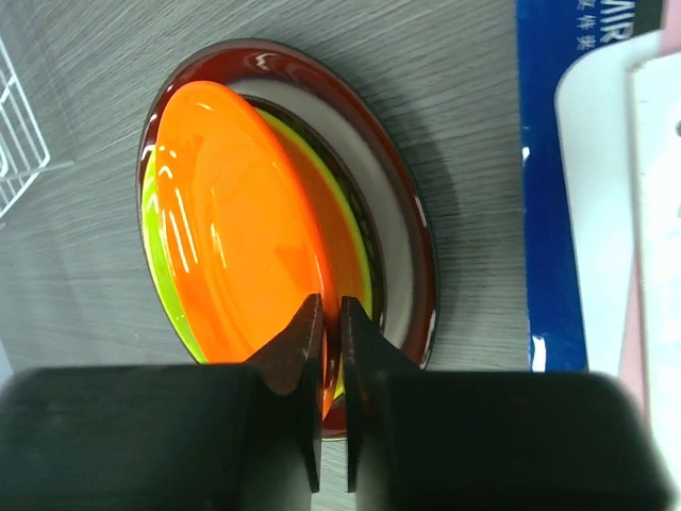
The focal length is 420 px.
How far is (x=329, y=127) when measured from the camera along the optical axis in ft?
0.525

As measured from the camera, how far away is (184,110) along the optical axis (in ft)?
0.574

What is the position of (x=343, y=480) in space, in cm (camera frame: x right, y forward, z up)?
(0.1, 25.3, -13.8)

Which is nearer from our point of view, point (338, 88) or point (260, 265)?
point (338, 88)

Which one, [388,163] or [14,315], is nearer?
[388,163]

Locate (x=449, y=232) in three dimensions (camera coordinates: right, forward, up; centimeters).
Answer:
(4.3, 16.9, 0.9)

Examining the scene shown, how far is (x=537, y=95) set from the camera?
12.5 centimetres

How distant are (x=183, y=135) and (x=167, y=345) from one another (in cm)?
20.9

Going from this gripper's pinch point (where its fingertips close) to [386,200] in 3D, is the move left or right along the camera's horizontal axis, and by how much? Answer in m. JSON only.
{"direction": "right", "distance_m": 0.019}

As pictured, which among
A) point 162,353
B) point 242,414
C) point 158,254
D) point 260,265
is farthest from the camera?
point 162,353

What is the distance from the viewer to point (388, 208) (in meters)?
0.155

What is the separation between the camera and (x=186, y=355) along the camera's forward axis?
321 mm

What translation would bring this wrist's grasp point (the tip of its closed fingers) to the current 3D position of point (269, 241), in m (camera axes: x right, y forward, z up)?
(-0.029, 0.034, 0.024)

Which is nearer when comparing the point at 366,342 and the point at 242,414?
the point at 242,414

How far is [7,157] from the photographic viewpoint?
42.0cm

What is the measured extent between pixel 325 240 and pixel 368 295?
1.08 inches

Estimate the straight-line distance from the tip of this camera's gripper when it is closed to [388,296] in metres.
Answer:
0.024

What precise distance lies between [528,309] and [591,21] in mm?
89

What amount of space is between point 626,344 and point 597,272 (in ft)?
0.078

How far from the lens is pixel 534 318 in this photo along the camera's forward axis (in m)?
0.144

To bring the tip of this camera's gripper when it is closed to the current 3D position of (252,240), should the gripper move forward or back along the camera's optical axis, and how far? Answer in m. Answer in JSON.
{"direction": "forward", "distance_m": 0.041}

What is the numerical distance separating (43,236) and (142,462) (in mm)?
498

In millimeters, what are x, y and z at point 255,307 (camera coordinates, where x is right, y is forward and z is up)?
(-41, 200, -25)

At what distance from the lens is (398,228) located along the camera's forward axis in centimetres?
15.6

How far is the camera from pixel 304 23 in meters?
0.181

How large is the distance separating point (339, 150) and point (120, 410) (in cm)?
13.8

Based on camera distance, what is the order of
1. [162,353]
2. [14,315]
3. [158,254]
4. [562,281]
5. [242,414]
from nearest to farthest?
[242,414] < [562,281] < [158,254] < [162,353] < [14,315]
